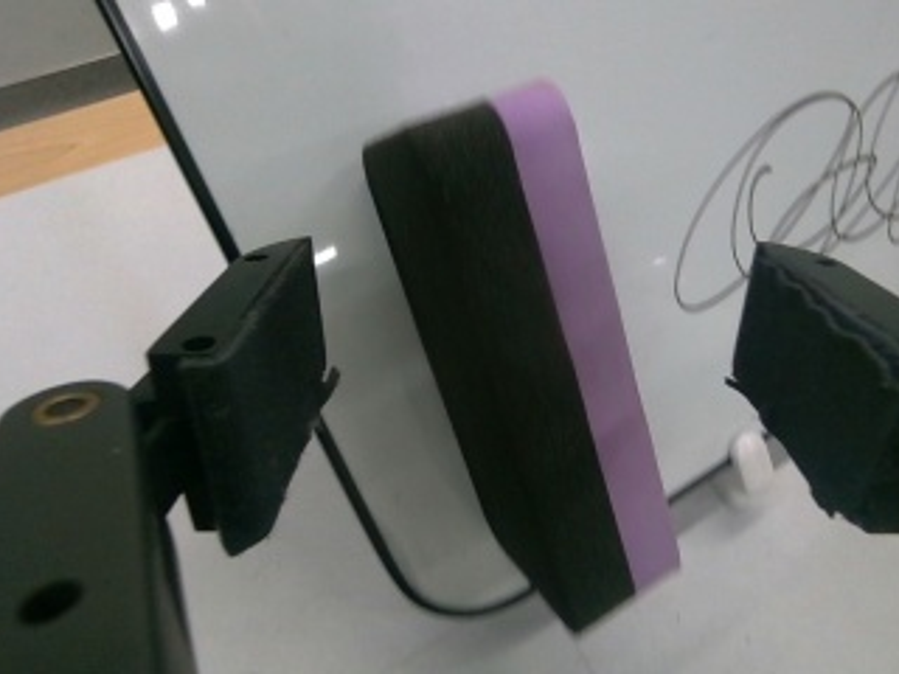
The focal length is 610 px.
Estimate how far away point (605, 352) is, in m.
0.121
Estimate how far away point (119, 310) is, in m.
0.269
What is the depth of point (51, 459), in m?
0.063
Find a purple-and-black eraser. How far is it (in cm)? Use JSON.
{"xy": [532, 366], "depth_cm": 11.7}
